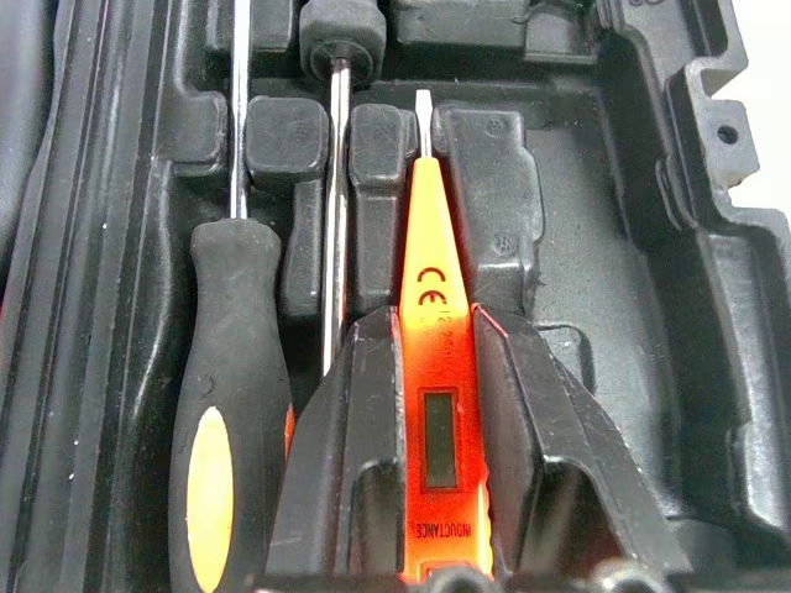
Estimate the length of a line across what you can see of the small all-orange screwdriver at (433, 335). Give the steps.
Physical size ≈ 1.4 cm
Edge pixels: (401, 336), (472, 335)
Apparent size = √((472 − 401)² + (336 − 335)²) = 71 px
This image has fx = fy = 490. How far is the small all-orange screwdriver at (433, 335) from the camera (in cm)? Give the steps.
Depth = focal length × physical size ÷ apparent size = 490 × 1.4 ÷ 71 = 9.7 cm
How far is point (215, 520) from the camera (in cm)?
8.5
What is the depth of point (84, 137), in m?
0.100
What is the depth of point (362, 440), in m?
0.063
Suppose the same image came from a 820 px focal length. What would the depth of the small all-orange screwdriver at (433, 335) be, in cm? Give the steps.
Depth = focal length × physical size ÷ apparent size = 820 × 1.4 ÷ 71 = 16.2 cm
